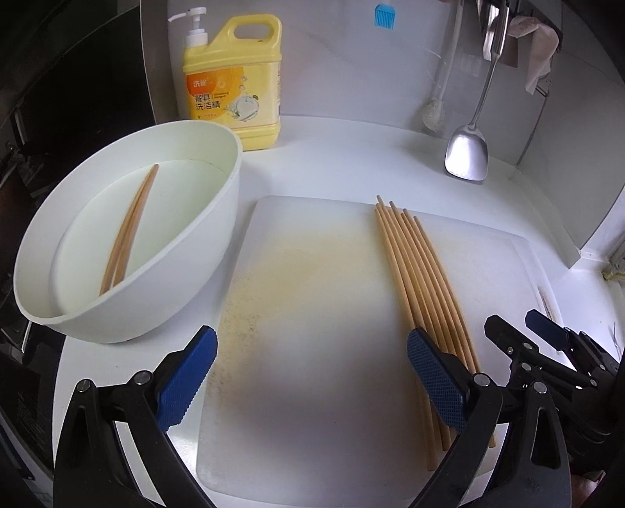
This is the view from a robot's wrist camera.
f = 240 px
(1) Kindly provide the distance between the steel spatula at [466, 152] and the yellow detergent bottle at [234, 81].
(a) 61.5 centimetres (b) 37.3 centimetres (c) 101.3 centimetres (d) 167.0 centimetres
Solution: b
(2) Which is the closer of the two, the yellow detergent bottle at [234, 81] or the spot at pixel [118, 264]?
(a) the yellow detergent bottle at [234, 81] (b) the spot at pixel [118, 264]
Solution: b
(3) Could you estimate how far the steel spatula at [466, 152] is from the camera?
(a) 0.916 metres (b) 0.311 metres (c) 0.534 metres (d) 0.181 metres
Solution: b
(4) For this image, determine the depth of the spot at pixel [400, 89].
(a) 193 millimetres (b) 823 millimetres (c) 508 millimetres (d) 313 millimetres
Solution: d
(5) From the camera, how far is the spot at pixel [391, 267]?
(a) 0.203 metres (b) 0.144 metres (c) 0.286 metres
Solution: a
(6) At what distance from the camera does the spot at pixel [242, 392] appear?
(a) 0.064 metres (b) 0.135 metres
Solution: b
